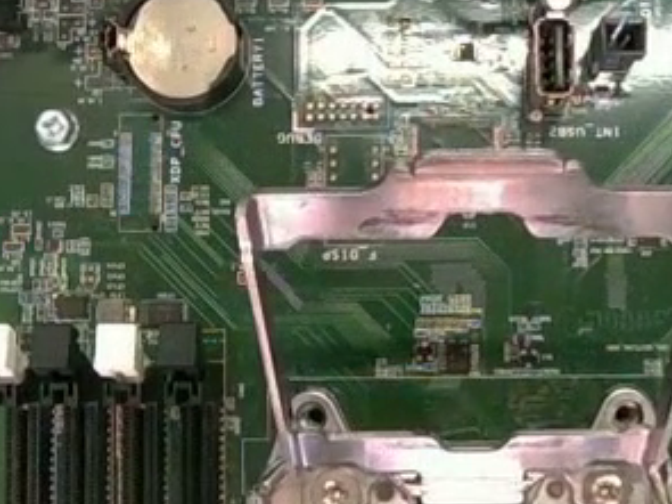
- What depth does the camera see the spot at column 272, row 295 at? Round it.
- 16 cm
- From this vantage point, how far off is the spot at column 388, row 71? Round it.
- 17 cm
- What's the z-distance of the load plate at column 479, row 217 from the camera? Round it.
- 16 cm
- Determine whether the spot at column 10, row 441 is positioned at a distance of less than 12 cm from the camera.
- No
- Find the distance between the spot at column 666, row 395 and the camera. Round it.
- 15 cm
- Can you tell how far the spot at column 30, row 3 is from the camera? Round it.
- 17 cm
